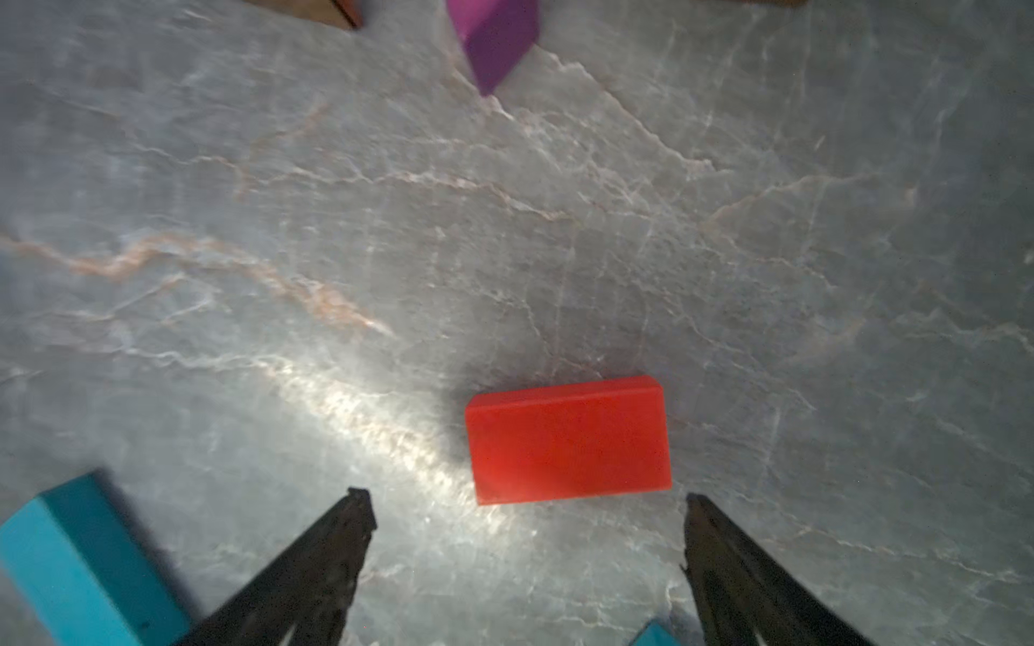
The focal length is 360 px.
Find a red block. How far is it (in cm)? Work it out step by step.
Position in the image: (576, 440)
Edge pixels: (471, 452), (666, 431)
Size in pixels = √((666 − 471)² + (452 − 431)²) = 196 px
True size ≈ 5.7 cm
Depth = focal length × true size ÷ size in pixels = 360 × 5.7 ÷ 196 = 10.5 cm
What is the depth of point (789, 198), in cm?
11.2
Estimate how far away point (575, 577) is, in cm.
12.8
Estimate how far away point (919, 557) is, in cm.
11.9
